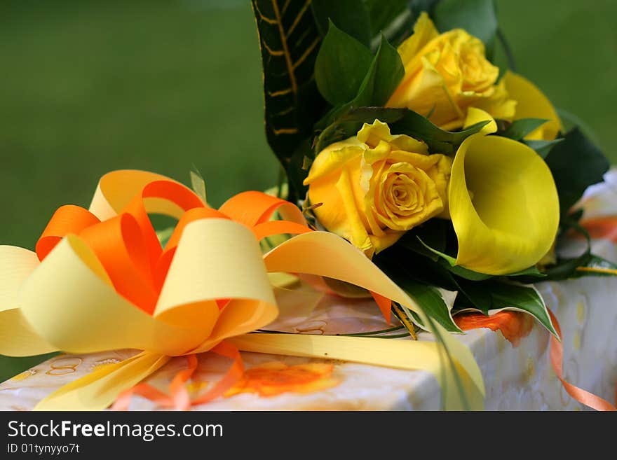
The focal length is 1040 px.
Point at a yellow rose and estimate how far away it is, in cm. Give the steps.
Pixel: (377, 186)
Edges: (308, 197), (449, 175)
Apparent span = √((449 - 308)² + (197 - 175)²) = 143 px
Physical span ≈ 6.1 cm
Distance = focal length × physical span / apparent span = 1040 × 6.1 / 143 = 44.4 cm
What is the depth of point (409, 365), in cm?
40.7
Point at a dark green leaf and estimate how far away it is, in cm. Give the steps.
Pixel: (507, 300)
Edges: (461, 287), (547, 310)
Apparent span = √((547 - 461)² + (310 - 287)²) = 89 px
Physical span ≈ 4.0 cm
Distance = focal length × physical span / apparent span = 1040 × 4.0 / 89 = 46.7 cm
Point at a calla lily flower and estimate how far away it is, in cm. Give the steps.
Pixel: (501, 203)
Edges: (486, 113), (511, 272)
Apparent span = √((511 - 486)² + (272 - 113)²) = 161 px
Physical span ≈ 7.1 cm
Distance = focal length × physical span / apparent span = 1040 × 7.1 / 161 = 45.9 cm
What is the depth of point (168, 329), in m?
0.398
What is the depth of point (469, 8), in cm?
54.2
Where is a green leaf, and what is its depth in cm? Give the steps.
Pixel: (433, 132)
Edges: (392, 124), (479, 131)
Apparent span = √((479 - 392)² + (131 - 124)²) = 87 px
Physical span ≈ 3.8 cm
Distance = focal length × physical span / apparent span = 1040 × 3.8 / 87 = 45.4 cm
